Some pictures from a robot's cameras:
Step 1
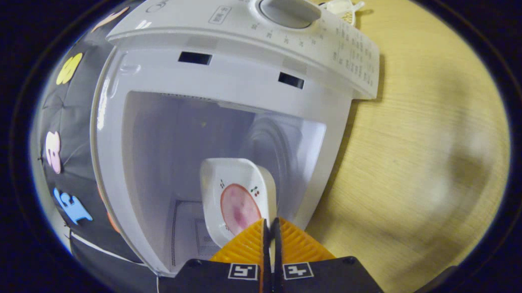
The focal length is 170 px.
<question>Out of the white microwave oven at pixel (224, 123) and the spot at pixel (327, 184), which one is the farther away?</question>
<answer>The white microwave oven at pixel (224, 123)</answer>
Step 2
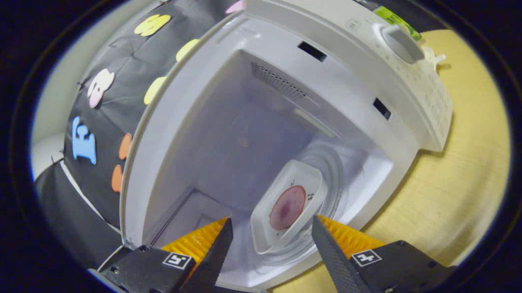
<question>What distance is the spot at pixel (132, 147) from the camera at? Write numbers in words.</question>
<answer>Ten centimetres</answer>
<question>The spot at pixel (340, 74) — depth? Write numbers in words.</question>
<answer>Ten centimetres</answer>
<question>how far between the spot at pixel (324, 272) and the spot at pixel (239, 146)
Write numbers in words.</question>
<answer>Thirty-five centimetres</answer>
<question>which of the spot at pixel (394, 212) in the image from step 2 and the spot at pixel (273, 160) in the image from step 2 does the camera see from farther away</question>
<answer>The spot at pixel (273, 160) in the image from step 2</answer>
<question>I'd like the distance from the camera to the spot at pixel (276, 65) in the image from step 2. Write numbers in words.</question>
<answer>Ten centimetres</answer>
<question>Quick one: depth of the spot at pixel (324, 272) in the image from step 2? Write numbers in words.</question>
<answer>Thirteen centimetres</answer>
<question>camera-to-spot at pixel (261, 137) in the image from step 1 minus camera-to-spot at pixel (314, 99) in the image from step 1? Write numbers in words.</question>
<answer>Seventeen centimetres</answer>
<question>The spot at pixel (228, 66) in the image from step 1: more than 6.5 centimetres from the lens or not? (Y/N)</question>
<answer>Y</answer>
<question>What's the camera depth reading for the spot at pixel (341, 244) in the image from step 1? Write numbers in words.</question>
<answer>Fifteen centimetres</answer>
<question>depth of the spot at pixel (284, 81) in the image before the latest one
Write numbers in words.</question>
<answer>Twelve centimetres</answer>
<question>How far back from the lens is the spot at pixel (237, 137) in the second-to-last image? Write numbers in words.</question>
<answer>Forty-three centimetres</answer>
